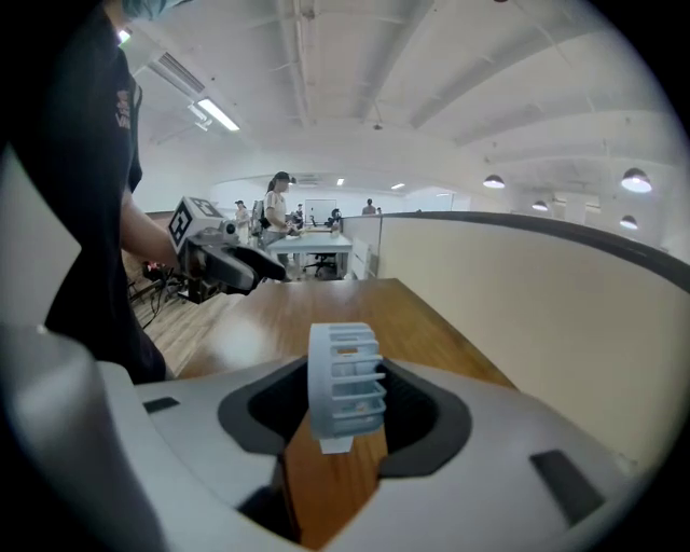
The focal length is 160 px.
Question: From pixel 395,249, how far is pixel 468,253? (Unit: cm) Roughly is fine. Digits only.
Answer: 40

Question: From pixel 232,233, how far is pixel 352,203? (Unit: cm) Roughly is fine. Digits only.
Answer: 515

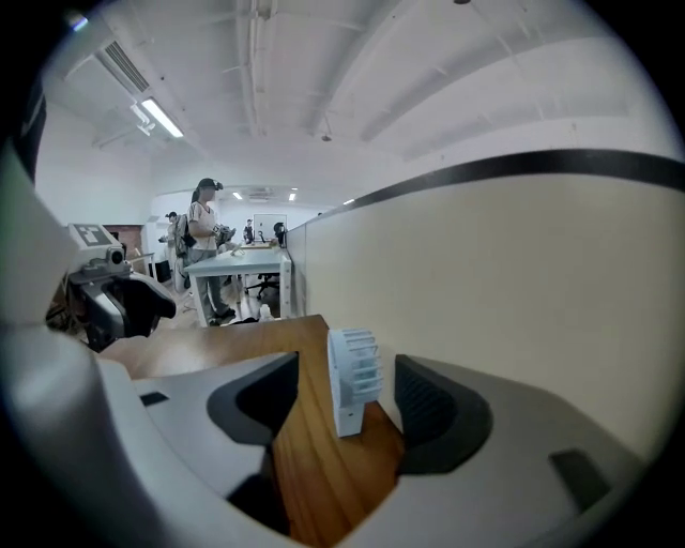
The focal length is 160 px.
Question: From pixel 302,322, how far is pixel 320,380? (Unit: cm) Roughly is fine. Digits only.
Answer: 19

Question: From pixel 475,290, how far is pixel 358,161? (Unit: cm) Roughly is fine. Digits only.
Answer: 449

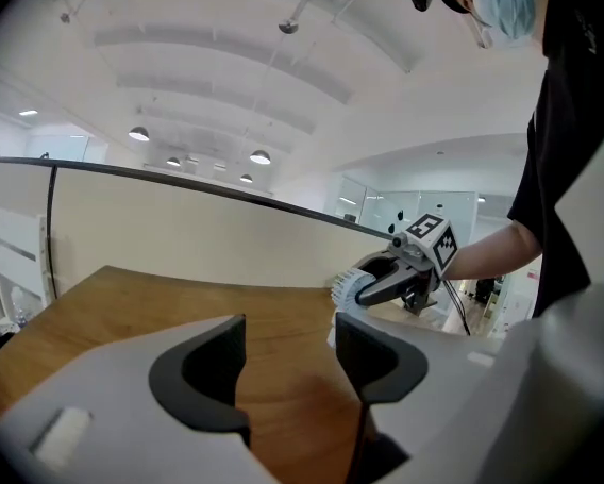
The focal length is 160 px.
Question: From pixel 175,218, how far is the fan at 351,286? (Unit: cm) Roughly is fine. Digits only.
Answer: 44

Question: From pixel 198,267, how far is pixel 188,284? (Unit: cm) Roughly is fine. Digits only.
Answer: 6

